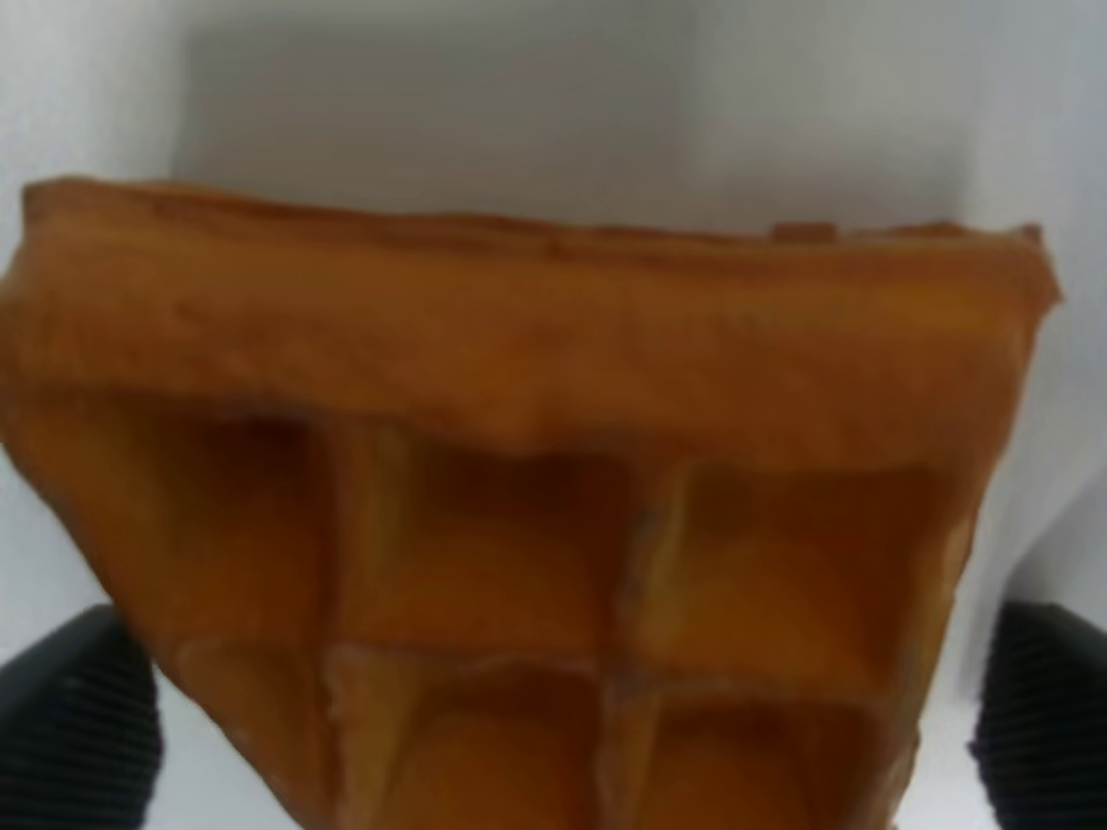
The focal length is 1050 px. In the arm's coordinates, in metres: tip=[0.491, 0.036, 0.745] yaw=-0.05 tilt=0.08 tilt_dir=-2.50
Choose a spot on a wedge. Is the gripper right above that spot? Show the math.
Wedge: at (554, 735)
Spot straight below the gripper: (578, 678)
Offset right in the image ≈ -0.002 m
Offset up in the image ≈ 0.010 m, after correcting for the viewing angle (in raw pixels, the point is below the landing spot)
Image right, in the arm's axes = (cos(yaw), sin(yaw)) = (cos(-0.05), sin(-0.05)) = (0.999, -0.050)
Image up, in the arm's axes = (-sin(yaw), cos(yaw)) = (0.050, 0.999)
Move = offset right × image right + offset up × image up = -0.002 × (0.999, -0.050) + 0.010 × (0.050, 0.999) = (-0.001, 0.010) m
Goal = tip + move = (0.491, 0.036) + (-0.001, 0.010) = (0.490, 0.046) m
Length of the move = √((-0.001)² + 0.010²) = 0.010 m
Lined up (within 0.02 m)? 0.010 < 0.02, so yes
